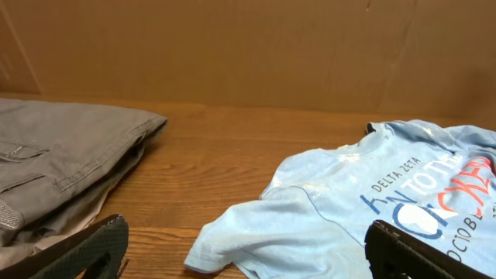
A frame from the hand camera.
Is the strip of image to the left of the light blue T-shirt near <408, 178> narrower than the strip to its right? No.
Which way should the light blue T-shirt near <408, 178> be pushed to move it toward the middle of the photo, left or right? Left.
